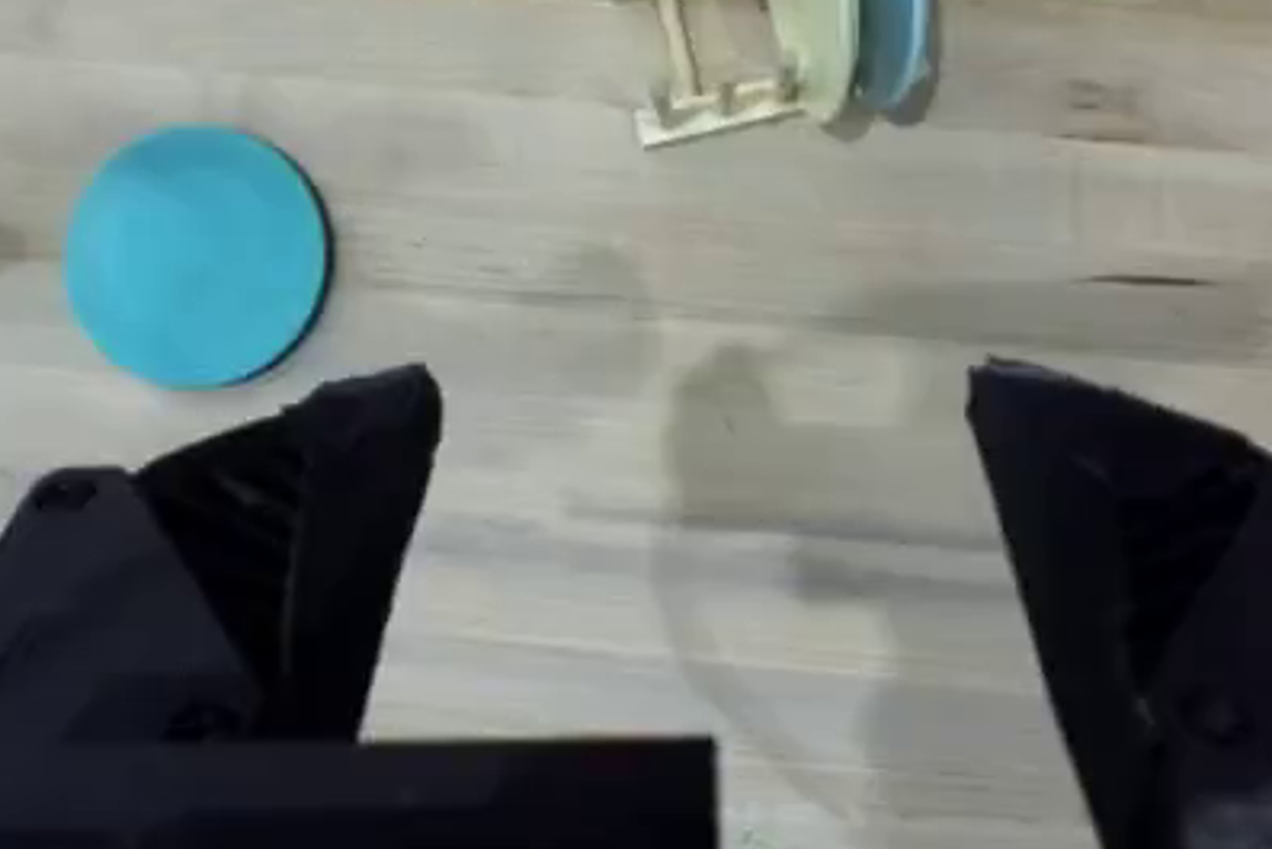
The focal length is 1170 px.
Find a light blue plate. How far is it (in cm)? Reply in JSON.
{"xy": [193, 248], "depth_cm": 51.3}
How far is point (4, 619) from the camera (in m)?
0.12
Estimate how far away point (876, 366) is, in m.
0.50
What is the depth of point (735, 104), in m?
0.50
